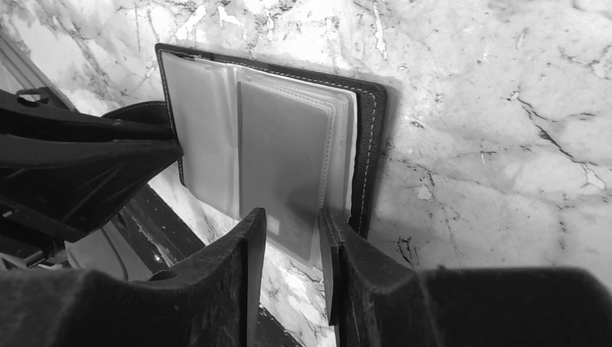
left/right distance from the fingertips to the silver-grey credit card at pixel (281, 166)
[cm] left: 0.6 centimeters
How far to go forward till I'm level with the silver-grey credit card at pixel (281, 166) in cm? roughly 2.2 centimeters
